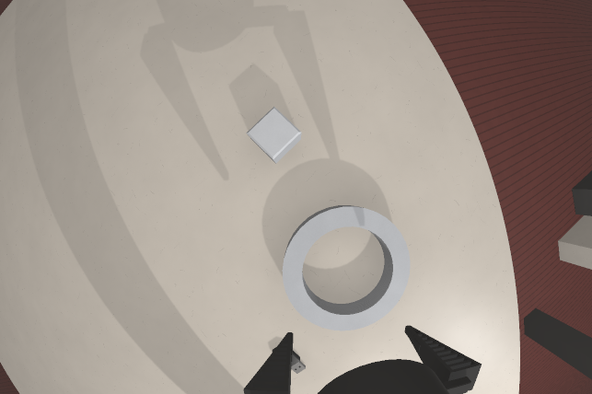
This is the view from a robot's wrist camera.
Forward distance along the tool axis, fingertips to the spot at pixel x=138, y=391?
It's 6.1 centimeters.
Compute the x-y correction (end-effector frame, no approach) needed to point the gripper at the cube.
5.3 centimeters to the left and 13.9 centimeters up should do it.
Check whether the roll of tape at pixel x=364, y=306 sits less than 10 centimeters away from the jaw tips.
Yes.
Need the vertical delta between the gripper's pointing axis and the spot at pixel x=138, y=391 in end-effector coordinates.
Go 15.1 centimeters down.
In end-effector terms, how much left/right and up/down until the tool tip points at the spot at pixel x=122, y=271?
The offset is 22.2 centimeters to the left and 1.8 centimeters up.
